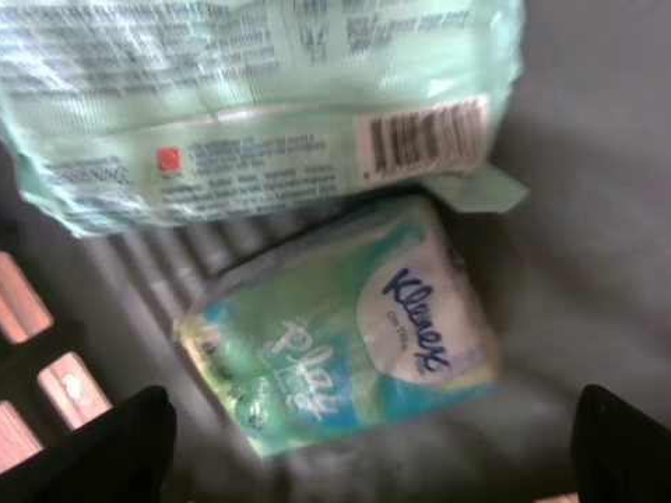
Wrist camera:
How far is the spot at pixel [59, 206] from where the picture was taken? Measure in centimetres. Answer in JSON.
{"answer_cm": 11.1}
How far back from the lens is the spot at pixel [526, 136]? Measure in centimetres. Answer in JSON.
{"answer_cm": 11.5}
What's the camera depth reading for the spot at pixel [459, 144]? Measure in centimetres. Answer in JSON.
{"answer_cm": 10.3}
